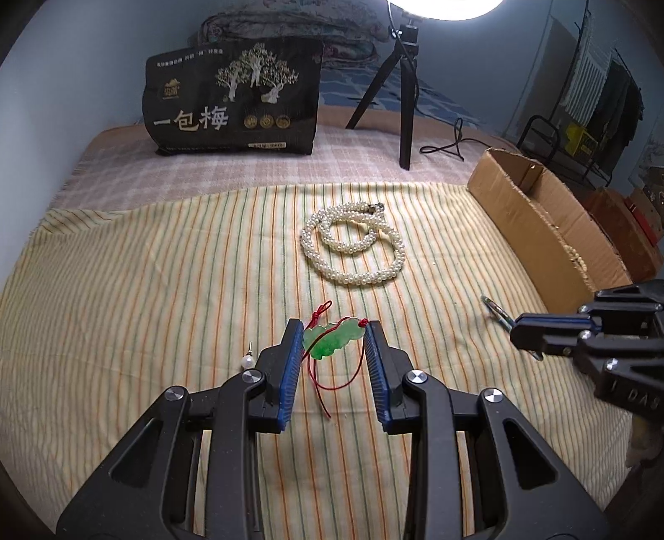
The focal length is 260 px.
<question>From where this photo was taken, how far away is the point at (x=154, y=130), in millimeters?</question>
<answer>I'd say 247 millimeters.</answer>
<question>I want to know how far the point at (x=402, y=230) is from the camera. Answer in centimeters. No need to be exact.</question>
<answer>Roughly 23 centimeters from the viewpoint.</answer>
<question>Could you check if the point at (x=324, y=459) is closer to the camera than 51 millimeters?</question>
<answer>no</answer>
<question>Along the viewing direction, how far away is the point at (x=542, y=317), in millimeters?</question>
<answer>It's roughly 114 millimeters from the lens.</answer>
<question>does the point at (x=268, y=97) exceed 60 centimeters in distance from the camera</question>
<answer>no</answer>
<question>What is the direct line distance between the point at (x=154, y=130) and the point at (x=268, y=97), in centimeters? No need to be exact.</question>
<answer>Roughly 16 centimeters.</answer>
